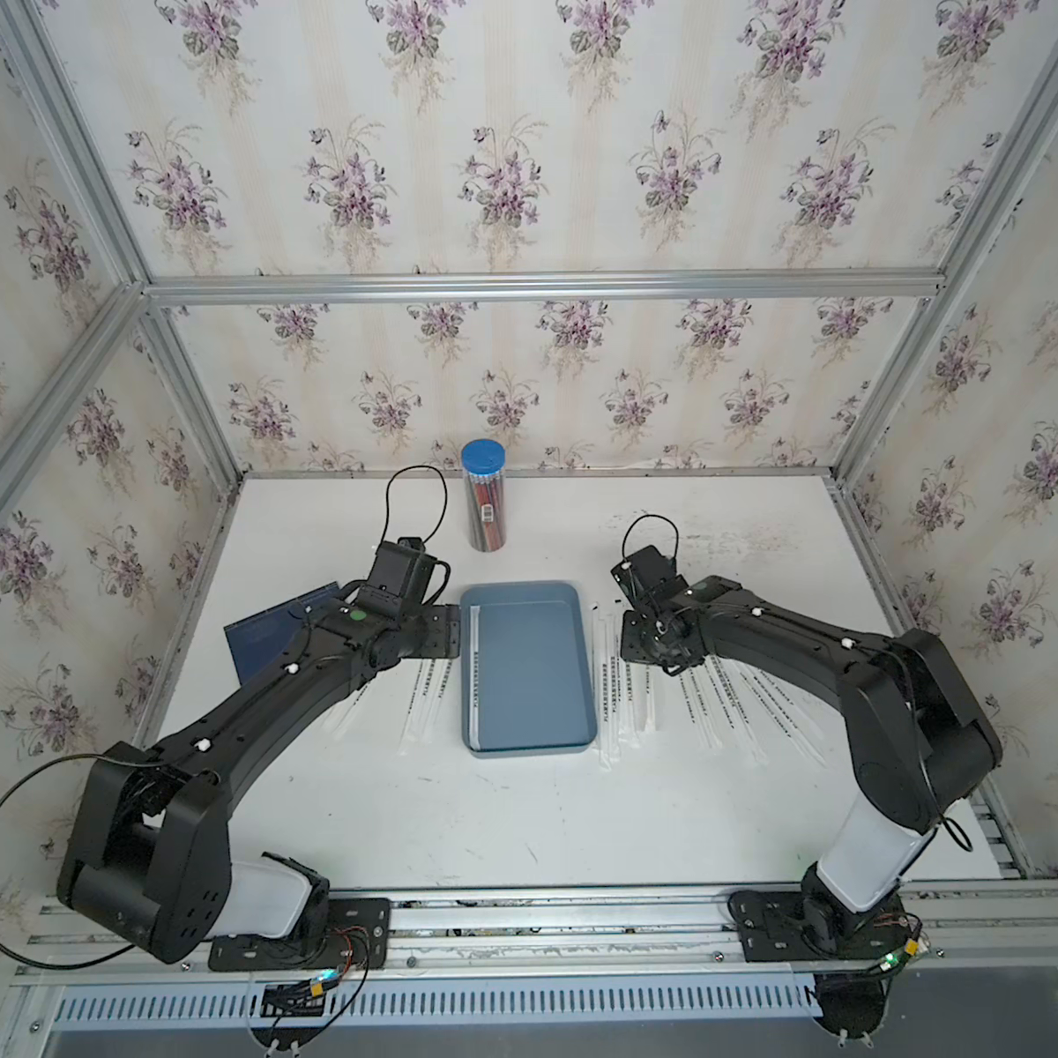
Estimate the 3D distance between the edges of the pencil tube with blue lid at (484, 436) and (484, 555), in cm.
21.6
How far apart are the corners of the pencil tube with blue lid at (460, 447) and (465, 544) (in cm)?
19.3
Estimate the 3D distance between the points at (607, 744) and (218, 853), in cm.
57.1
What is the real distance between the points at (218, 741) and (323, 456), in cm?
85.0
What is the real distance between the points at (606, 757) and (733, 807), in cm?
17.5
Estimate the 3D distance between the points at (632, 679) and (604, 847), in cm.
23.9
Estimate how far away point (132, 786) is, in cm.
45.3
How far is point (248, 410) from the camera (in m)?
1.159
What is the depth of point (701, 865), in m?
0.810
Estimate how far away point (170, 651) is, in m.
1.045
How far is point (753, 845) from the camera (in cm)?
83.0
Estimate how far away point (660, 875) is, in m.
0.789
